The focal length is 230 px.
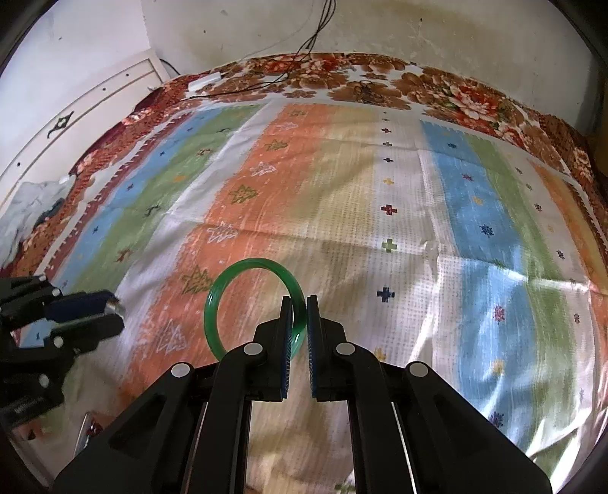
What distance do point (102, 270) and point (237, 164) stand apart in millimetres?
267

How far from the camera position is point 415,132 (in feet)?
1.268

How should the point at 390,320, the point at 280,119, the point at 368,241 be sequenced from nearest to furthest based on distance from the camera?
the point at 390,320
the point at 368,241
the point at 280,119

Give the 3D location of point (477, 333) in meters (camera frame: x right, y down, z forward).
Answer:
(0.167, 0.081, 0.167)

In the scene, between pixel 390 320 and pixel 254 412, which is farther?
pixel 390 320

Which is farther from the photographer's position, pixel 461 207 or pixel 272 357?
pixel 461 207

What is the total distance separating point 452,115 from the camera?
18.12 inches

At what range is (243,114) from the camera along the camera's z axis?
18.70 inches

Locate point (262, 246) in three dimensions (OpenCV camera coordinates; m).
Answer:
(-0.043, -0.003, 0.249)

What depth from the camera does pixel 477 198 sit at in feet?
0.879

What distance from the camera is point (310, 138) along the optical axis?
37.7cm

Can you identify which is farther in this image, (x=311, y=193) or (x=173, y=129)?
(x=173, y=129)

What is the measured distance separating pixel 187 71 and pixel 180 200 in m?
0.992

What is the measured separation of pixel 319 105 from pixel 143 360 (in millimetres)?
571

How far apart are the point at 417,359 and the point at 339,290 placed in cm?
9.5

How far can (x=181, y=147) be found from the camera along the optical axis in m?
0.417

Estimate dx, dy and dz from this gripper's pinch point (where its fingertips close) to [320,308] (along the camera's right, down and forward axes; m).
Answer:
(0.015, 0.016, 0.073)

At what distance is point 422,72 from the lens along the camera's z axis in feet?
1.723

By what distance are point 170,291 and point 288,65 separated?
0.828 meters

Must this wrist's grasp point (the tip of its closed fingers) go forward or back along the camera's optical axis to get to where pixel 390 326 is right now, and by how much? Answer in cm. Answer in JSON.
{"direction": "forward", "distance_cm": 5.4}

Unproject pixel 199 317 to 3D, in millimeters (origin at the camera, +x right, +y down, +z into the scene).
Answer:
(-100, 66, 204)

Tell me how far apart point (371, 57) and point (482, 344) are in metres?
0.861

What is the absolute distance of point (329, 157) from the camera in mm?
338

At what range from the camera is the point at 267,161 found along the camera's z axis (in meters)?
0.344

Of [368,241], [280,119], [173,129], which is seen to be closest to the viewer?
[368,241]

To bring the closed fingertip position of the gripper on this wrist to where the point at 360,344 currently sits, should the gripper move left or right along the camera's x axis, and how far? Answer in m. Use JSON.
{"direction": "right", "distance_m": 0.047}

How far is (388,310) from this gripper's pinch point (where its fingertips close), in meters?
0.099
